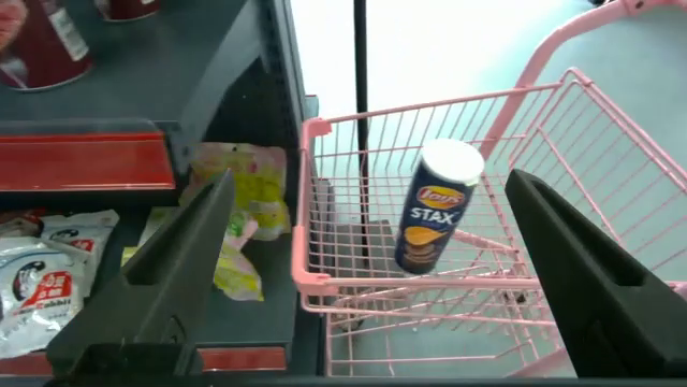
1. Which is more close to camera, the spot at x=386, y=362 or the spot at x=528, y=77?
spot at x=528, y=77
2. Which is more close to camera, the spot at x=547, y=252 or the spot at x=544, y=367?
spot at x=547, y=252
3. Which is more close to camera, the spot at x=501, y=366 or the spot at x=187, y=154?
spot at x=187, y=154
